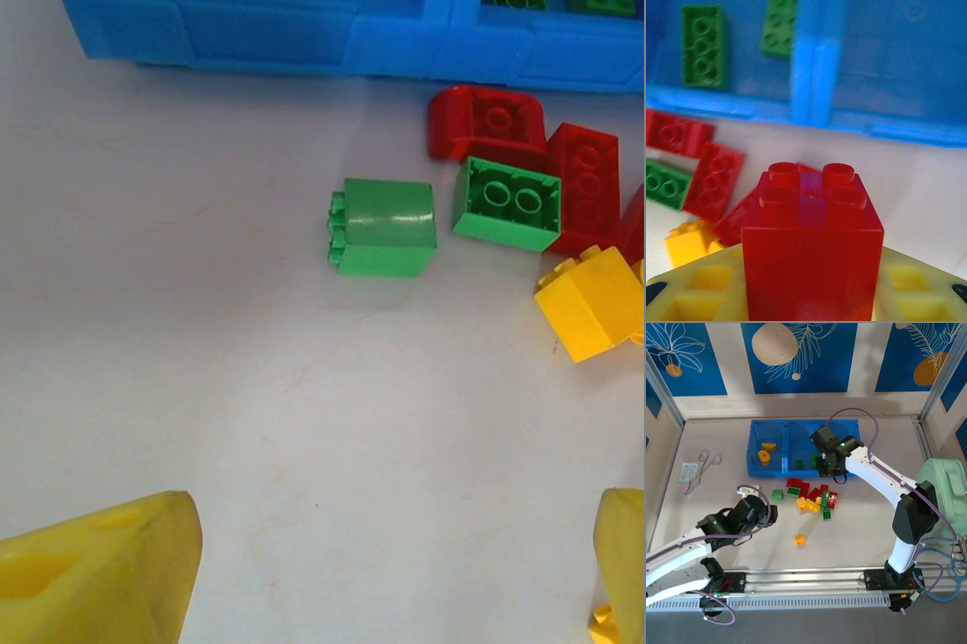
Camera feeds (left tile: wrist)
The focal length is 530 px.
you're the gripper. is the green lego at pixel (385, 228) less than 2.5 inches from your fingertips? No
